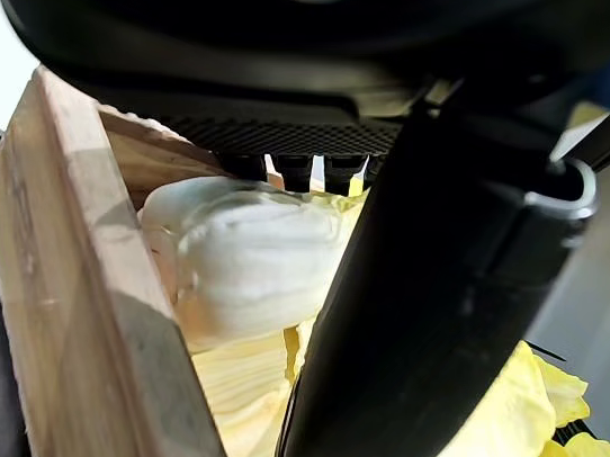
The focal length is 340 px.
the point at column 397, row 442 depth: 6.0cm
closer one (the point at column 190, row 57, the point at column 12, row 215): The point at column 190, row 57
depth at the point at column 378, row 450: 6.0cm
3D distance between the point at column 190, row 57 and the point at column 52, row 133: 8.4cm
the point at column 53, row 87 distance from viewpoint: 11.3cm
viewer distance to the point at column 52, row 133: 10.7cm
camera range to the point at column 44, row 306: 10.2cm
